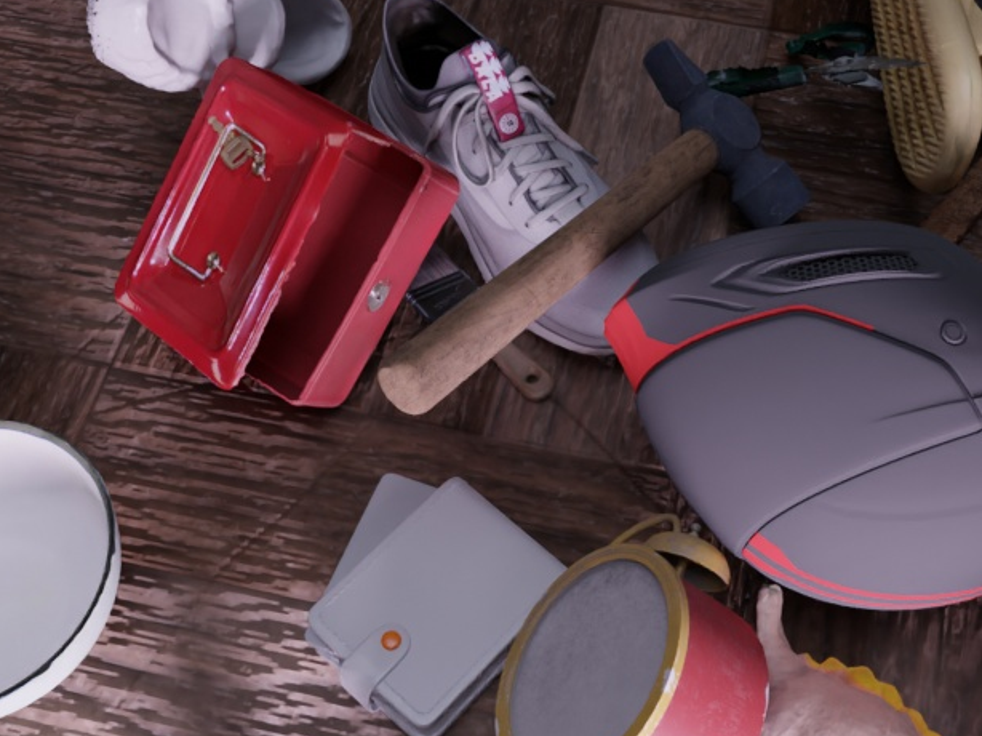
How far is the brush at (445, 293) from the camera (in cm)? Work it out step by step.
Edge pixels: (418, 269), (550, 395)
Real size across the view ≈ 10.6 cm
Size in the image = √((550 − 418)² + (395 − 269)²) = 182 px
Focal length ≈ 1470 px
Distance = focal length × real size ÷ size in the image = 1470 × 10.6 ÷ 182 = 85.6 cm
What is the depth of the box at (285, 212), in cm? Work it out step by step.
Edge pixels: (359, 119), (214, 386)
Real size across the view ≈ 16.8 cm
Size in the image = √((359 − 214)² + (386 − 119)²) = 304 px
Distance = focal length × real size ÷ size in the image = 1470 × 16.8 ÷ 304 = 81.2 cm
